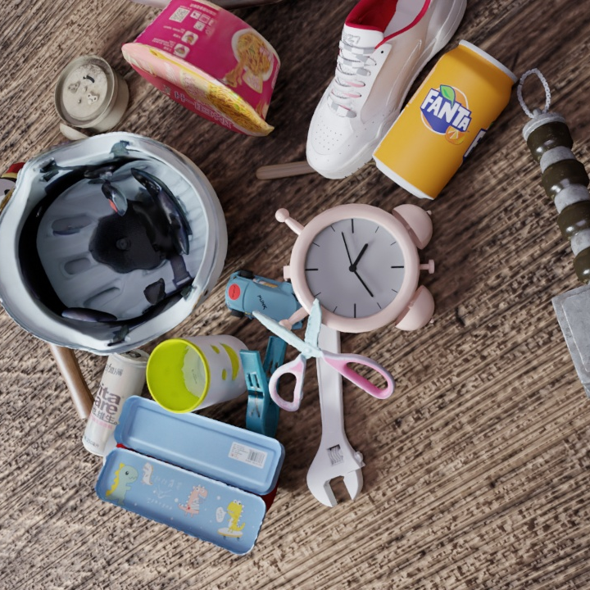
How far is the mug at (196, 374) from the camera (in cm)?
86.3
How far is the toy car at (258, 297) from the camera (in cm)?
87.0
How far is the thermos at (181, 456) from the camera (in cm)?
89.2
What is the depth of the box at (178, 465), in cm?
83.1
